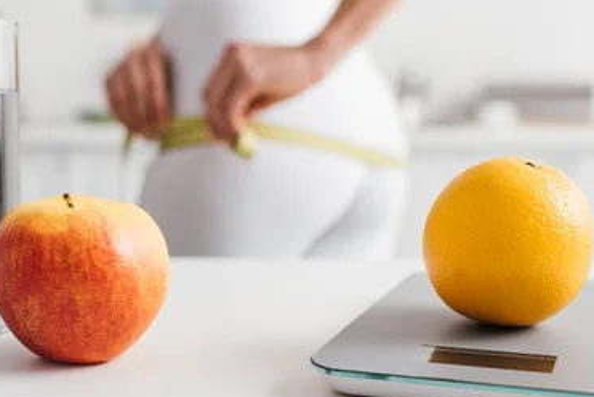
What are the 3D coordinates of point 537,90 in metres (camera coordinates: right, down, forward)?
(0.77, -0.34, 3.15)

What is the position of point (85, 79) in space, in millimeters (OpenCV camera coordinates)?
(-751, -424, 3476)

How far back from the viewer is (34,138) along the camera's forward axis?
112 inches

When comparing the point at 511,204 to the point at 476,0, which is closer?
the point at 511,204

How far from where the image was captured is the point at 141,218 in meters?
0.51

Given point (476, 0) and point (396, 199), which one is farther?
point (476, 0)

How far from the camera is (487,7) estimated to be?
3.40 metres

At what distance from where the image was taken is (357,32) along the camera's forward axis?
94 cm

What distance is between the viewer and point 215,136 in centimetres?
99

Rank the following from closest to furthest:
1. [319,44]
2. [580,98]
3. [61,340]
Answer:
[61,340] → [319,44] → [580,98]

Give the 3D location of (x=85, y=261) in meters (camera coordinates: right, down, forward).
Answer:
(-0.10, 0.03, 0.48)

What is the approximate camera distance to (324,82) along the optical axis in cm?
112

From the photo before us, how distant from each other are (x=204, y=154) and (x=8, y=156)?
0.53 meters

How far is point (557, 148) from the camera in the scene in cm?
286

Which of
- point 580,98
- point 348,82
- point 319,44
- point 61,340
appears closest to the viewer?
point 61,340

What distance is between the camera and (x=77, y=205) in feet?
1.64

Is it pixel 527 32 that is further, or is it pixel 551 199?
pixel 527 32

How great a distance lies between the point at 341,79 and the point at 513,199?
25.2 inches

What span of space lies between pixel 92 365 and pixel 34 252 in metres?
0.07

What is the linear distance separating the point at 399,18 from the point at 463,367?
10.1ft

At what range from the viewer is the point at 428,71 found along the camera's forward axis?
343 centimetres

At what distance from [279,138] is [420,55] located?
2424 mm

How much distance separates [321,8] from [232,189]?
0.79ft
